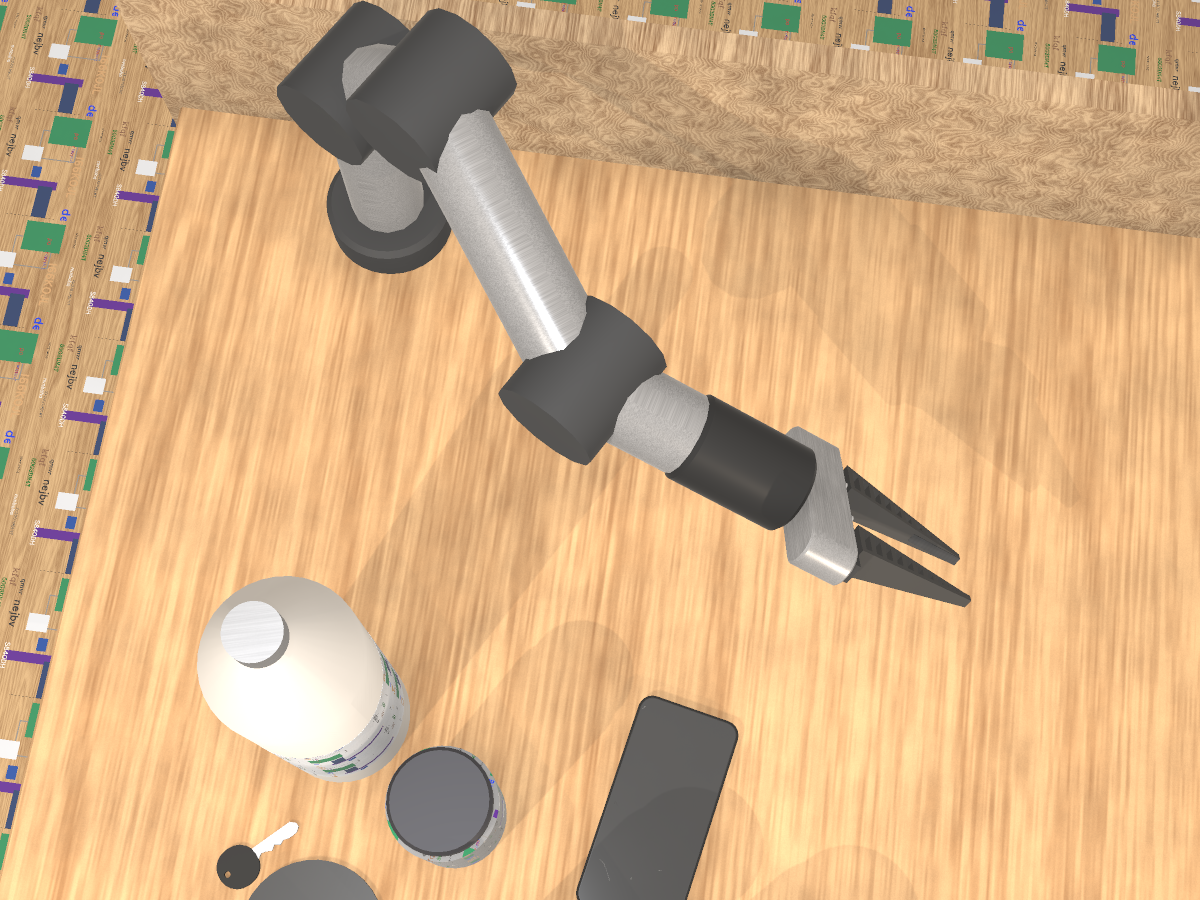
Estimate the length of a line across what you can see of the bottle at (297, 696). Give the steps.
Real size: about 8.3 cm
Edges: (267, 749), (349, 607)
Size in pixels = sqrt((349 - 267)^2 + (749 - 607)^2) = 164 px
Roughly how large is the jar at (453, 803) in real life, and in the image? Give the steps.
Real size: about 6.5 cm
Edges: (393, 834), (496, 782)
Size in pixels = sqrt((496 - 393)^2 + (834 - 782)^2) = 115 px
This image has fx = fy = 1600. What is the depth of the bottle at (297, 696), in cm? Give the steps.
Distance from the camera = focal length * real size / size in pixels = 1600 * 8.3 / 164 = 81.0 cm
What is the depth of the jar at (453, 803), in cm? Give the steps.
Distance from the camera = focal length * real size / size in pixels = 1600 * 6.5 / 115 = 90.4 cm
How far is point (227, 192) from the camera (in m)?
1.168
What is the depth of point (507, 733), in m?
1.059
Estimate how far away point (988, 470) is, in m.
1.115
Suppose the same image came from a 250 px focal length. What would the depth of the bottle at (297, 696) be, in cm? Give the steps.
Distance from the camera = focal length * real size / size in pixels = 250 * 8.3 / 164 = 12.7 cm
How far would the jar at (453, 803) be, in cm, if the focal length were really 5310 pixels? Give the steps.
Distance from the camera = focal length * real size / size in pixels = 5310 * 6.5 / 115 = 300.1 cm
